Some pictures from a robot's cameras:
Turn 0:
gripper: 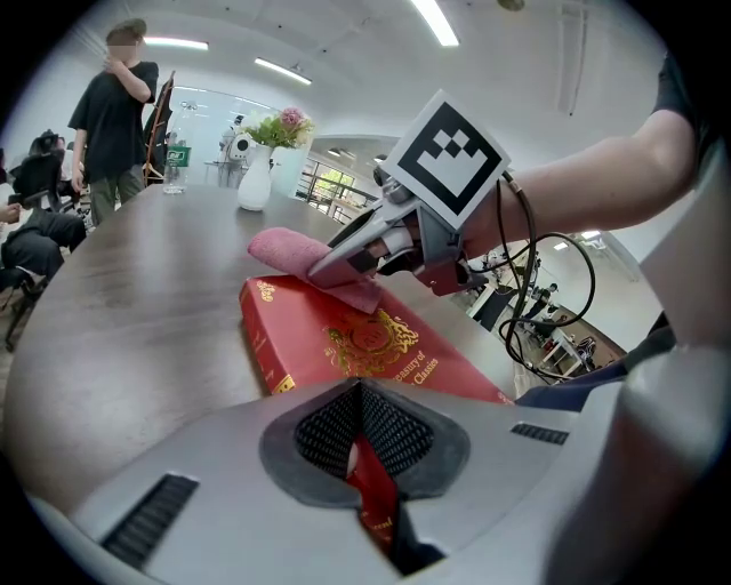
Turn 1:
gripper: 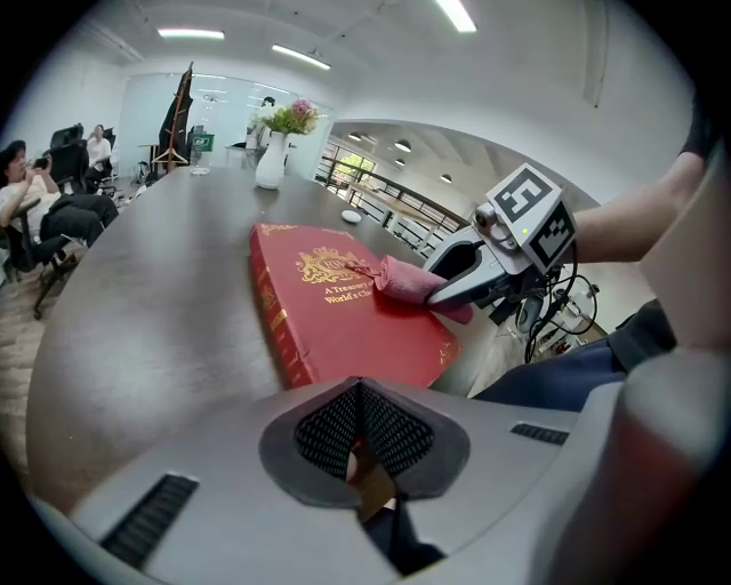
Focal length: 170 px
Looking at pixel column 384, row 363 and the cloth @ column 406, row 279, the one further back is the cloth @ column 406, row 279.
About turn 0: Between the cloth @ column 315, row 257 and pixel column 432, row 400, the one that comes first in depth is pixel column 432, row 400.
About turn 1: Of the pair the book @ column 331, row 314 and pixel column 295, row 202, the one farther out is pixel column 295, row 202.
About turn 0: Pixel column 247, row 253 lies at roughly 269 mm from the camera.
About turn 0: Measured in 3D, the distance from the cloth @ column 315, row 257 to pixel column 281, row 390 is 121 mm.
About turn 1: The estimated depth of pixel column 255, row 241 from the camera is 196 mm.
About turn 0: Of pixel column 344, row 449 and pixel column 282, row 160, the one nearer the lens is pixel column 344, row 449.
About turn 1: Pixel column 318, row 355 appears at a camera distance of 116 mm.
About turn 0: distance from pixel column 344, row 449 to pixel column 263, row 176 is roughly 637 mm
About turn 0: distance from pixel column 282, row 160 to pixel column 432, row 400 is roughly 5916 mm
